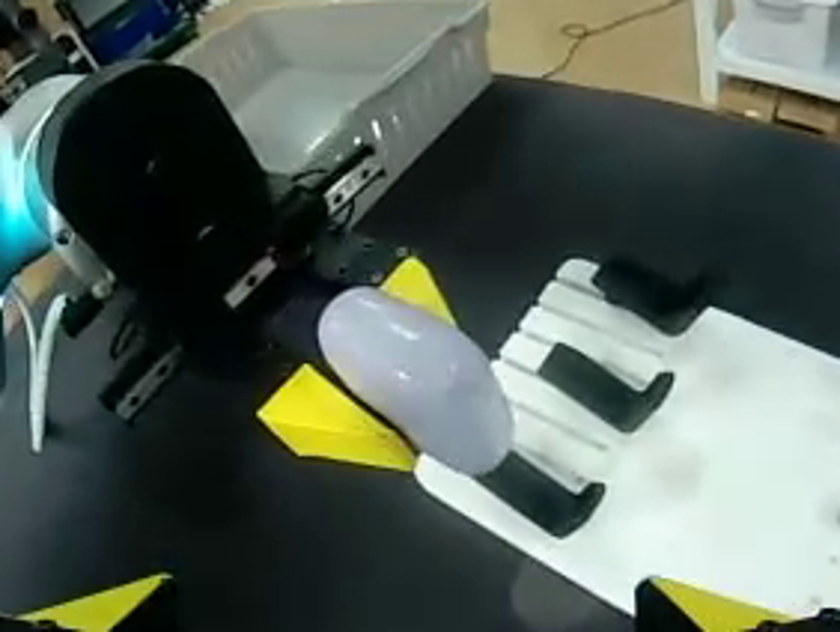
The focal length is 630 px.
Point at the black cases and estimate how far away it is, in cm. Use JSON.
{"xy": [546, 493], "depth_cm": 26.2}
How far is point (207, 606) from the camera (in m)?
0.31
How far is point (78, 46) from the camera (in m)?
2.69
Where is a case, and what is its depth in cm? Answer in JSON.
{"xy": [412, 380], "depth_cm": 14.0}
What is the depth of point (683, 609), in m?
0.09
